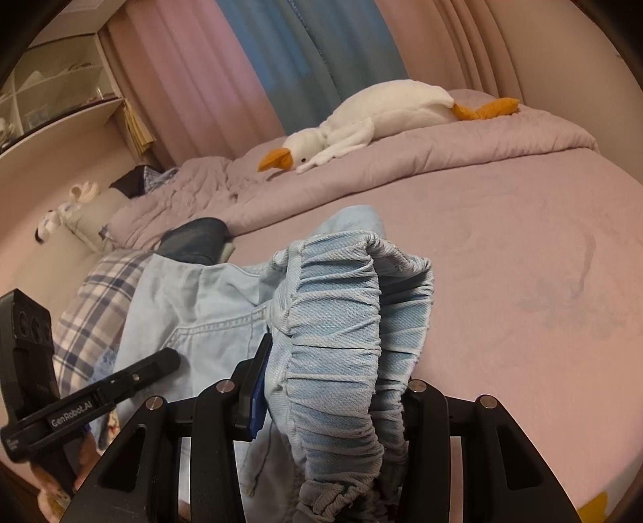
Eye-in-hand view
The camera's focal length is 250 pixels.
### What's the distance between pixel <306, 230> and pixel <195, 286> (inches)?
15

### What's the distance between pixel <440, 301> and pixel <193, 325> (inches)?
10

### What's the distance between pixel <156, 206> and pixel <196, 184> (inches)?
10

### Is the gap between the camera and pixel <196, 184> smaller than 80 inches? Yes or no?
Yes

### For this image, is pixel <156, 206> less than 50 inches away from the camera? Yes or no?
Yes

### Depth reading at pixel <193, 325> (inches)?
7

